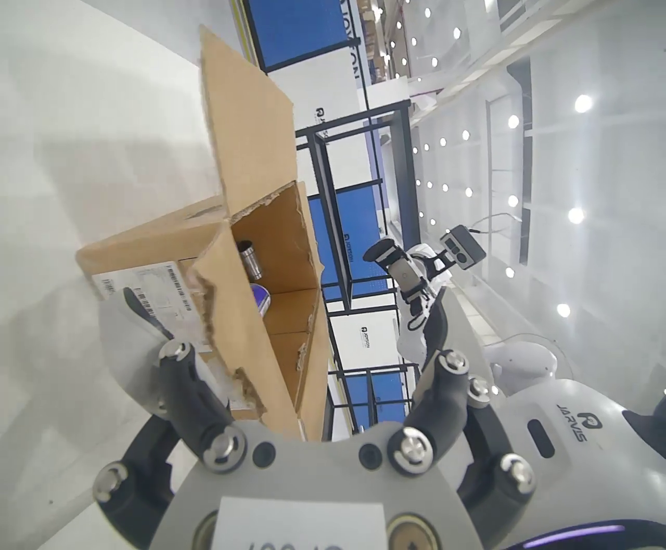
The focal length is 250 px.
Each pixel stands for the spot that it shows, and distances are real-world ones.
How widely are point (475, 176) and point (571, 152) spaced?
170.9 cm

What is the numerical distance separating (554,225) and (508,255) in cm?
103.7

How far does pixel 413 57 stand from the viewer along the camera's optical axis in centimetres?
448.3

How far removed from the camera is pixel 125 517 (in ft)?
0.184

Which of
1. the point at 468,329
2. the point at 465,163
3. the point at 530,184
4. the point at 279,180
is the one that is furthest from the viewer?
the point at 465,163

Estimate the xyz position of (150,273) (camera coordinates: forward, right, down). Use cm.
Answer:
(21.7, -14.9, -0.6)

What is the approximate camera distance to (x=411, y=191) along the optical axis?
0.932 m

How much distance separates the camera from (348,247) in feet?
10.716

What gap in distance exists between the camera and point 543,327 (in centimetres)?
454.3

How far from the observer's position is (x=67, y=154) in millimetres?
214

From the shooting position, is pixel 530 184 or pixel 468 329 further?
pixel 530 184

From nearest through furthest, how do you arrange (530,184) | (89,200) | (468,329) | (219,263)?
(468,329) < (219,263) < (89,200) < (530,184)

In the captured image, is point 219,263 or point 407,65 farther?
point 407,65

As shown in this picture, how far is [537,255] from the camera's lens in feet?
14.458

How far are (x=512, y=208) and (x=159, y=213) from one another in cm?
582.7

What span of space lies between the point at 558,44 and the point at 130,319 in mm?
5719

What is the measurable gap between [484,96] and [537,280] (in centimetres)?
357.0

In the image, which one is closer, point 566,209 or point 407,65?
point 566,209

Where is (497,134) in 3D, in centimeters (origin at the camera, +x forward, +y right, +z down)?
(433.5, 326.8, -264.6)

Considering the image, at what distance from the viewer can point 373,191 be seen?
2.982 metres

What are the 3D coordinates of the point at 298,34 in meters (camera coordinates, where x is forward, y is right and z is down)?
(2.398, -0.201, -2.503)

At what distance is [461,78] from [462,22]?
34.18 inches

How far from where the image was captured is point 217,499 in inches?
1.93
